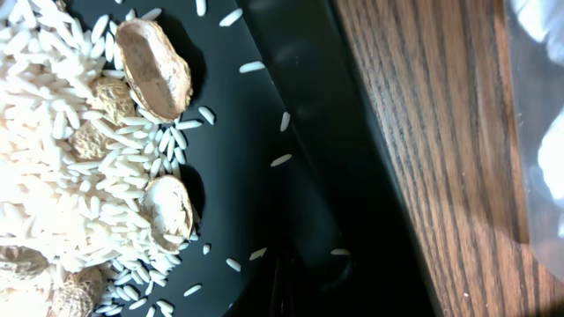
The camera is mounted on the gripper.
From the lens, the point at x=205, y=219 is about 0.096 metres away.
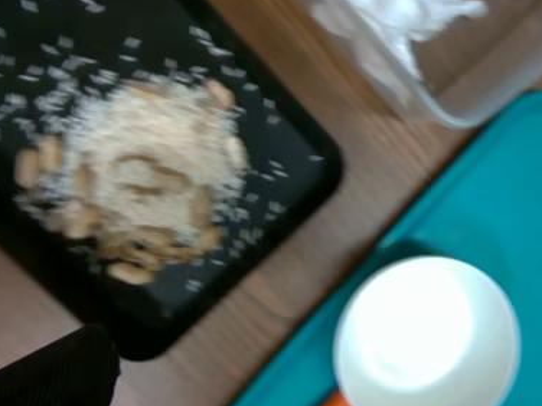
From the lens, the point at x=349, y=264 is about 0.335 metres away.
